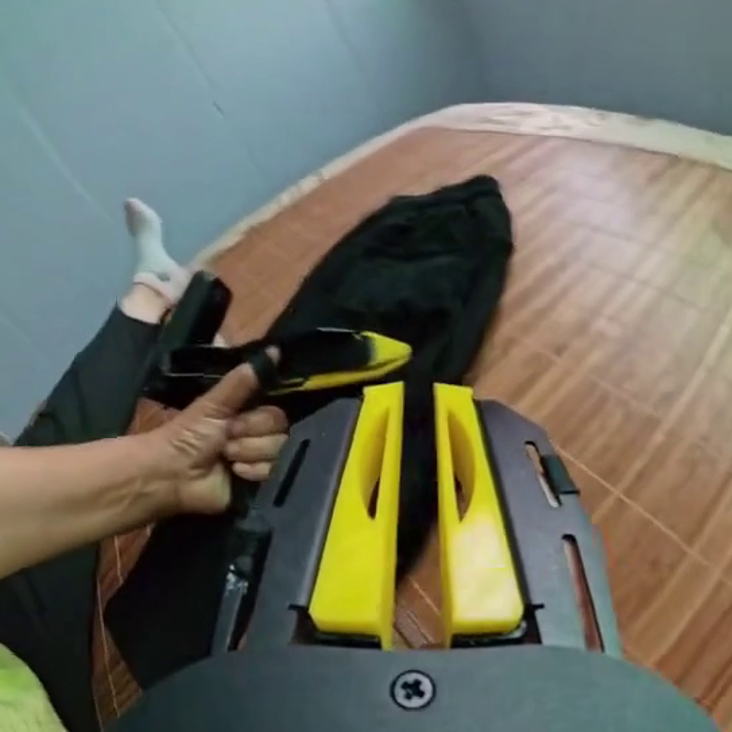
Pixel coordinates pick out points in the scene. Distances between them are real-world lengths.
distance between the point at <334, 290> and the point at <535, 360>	21 centimetres
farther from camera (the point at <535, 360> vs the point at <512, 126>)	the point at <512, 126>
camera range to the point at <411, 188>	53 centimetres
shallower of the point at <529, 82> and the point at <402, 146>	the point at <402, 146>
